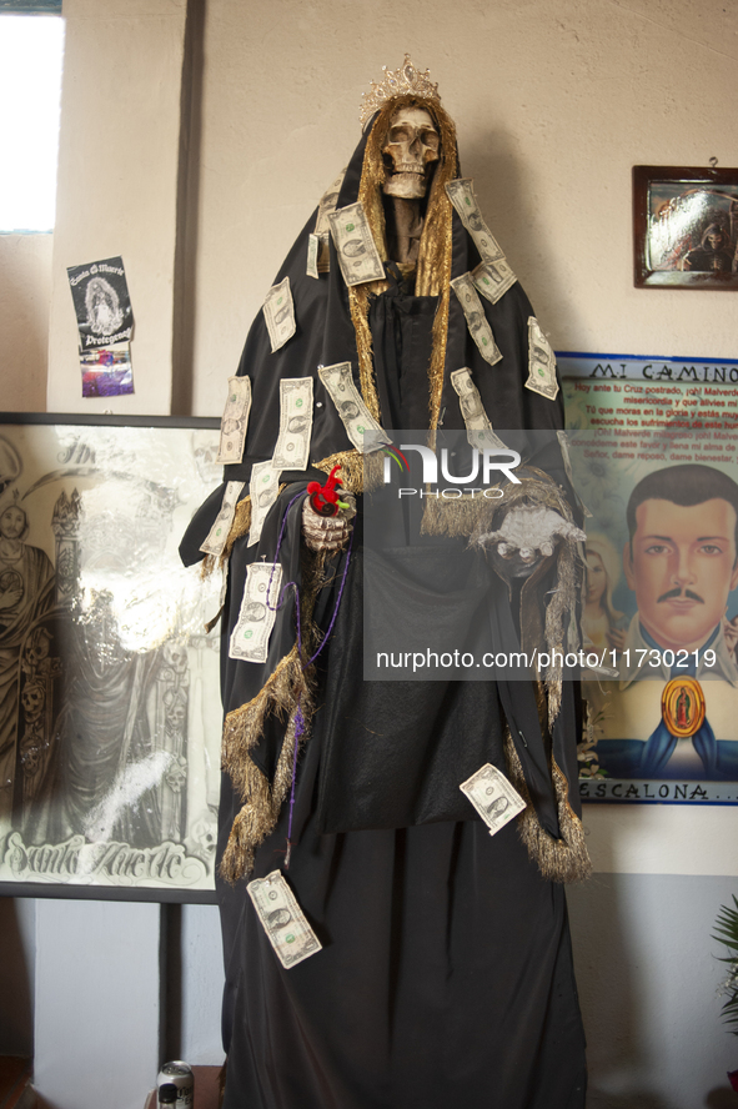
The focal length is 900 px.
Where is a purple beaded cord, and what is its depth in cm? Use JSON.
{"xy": [300, 655], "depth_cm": 132.0}
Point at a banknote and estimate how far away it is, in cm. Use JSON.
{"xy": [256, 612], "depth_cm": 136.3}
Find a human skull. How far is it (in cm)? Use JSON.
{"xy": [410, 152], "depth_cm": 150.8}
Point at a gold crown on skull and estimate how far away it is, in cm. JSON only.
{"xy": [397, 89], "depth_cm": 156.2}
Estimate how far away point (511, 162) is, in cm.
184.6
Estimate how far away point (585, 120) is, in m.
1.847
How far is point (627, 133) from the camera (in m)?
1.847
